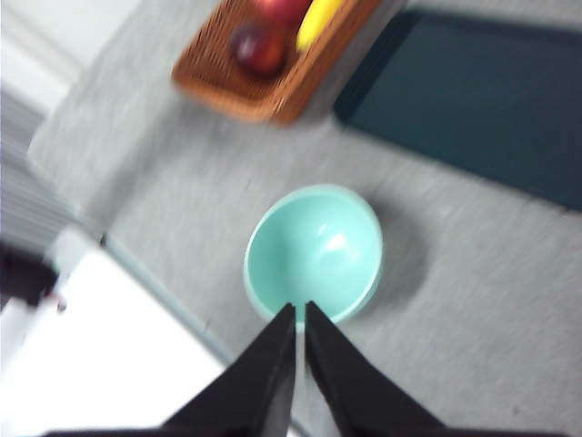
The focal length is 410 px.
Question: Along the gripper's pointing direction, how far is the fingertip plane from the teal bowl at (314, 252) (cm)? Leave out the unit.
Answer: 24.4

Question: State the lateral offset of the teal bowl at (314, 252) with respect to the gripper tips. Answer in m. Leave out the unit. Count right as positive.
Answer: 0.015

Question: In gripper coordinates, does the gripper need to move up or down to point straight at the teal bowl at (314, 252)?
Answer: down

